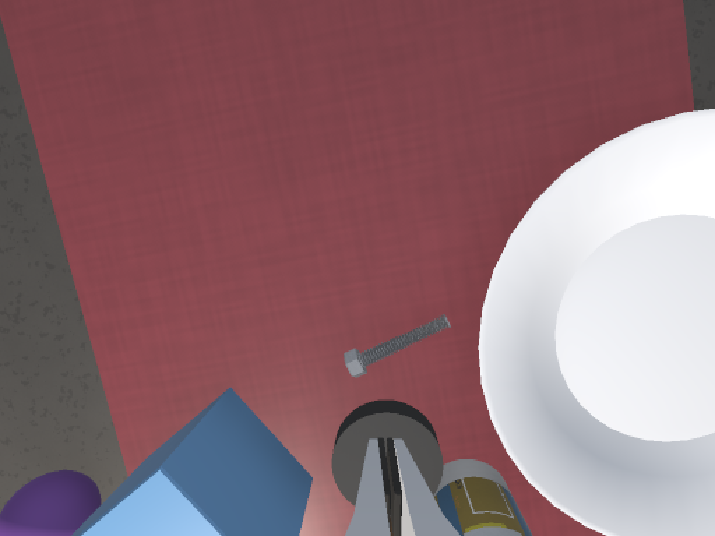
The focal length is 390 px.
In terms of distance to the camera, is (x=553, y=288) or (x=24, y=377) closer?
(x=553, y=288)

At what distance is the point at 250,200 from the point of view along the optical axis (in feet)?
0.649

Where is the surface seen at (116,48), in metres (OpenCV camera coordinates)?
(-0.119, -0.109, 0.192)

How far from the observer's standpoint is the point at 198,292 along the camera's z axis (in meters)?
0.204

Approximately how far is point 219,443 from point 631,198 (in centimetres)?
21.9

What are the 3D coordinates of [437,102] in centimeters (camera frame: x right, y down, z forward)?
(3.9, -8.0, 18.8)

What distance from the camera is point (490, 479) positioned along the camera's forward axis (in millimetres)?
194

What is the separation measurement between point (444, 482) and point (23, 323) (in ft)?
0.786

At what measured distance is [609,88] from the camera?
0.605 ft

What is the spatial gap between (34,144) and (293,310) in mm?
158

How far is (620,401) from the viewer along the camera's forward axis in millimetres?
197

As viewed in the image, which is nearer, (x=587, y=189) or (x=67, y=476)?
(x=587, y=189)

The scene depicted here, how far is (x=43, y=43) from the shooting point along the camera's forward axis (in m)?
0.193

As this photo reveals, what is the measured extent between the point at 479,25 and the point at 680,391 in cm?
20.6

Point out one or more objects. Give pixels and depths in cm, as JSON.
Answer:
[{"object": "bolt", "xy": [391, 345], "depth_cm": 19.4}, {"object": "cap", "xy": [384, 425], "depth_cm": 19.3}, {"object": "ball", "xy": [50, 505], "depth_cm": 18.6}, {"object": "box", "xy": [210, 482], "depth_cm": 15.4}, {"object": "plate", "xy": [613, 335], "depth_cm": 19.3}]

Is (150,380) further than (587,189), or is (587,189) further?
(150,380)

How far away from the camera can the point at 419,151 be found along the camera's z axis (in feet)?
0.628

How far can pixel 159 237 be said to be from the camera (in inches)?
7.95
